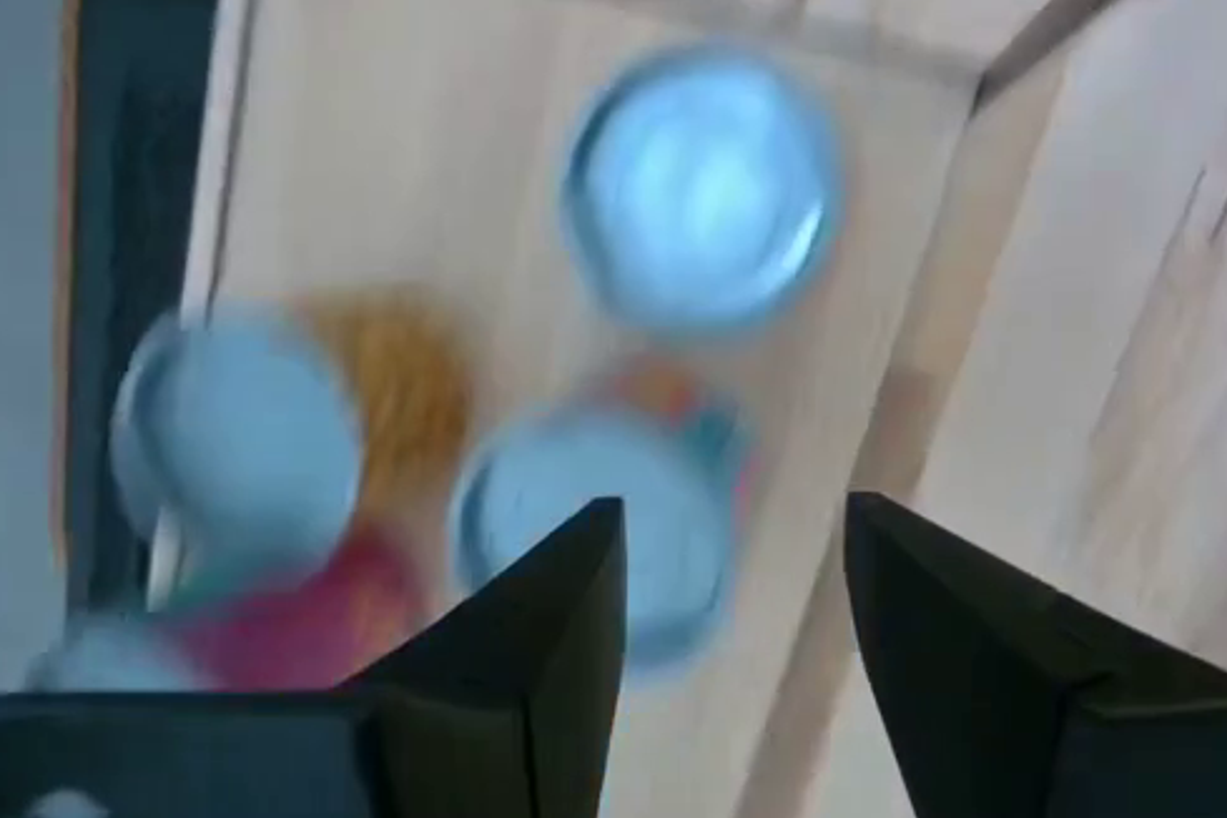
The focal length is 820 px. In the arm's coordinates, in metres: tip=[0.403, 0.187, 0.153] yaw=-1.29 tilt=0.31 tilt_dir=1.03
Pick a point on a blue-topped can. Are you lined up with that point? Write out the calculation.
Blue-topped can: pixel (703, 169)
Spot straight below the gripper: (785, 408)
Gap right in the picture ≈ -0.016 m
Gap up in the picture ≈ 0.059 m
Picture right, in the arm's axes = (cos(yaw), sin(yaw)) = (cos(-1.29), sin(-1.29)) = (0.277, -0.961)
Picture up, in the arm's axes = (-sin(yaw), cos(yaw)) = (0.961, 0.277)
Move = gap right × picture right + gap up × picture up = -0.016 × (0.277, -0.961) + 0.059 × (0.961, 0.277) = (0.052, 0.032) m
Goal = tip + move = (0.403, 0.187) + (0.052, 0.032) = (0.455, 0.219) m
Distance to move = √(0.052² + 0.032²) = 0.061 m
Lined up (within 0.02 m)? 0.061 ≥ 0.02, so no
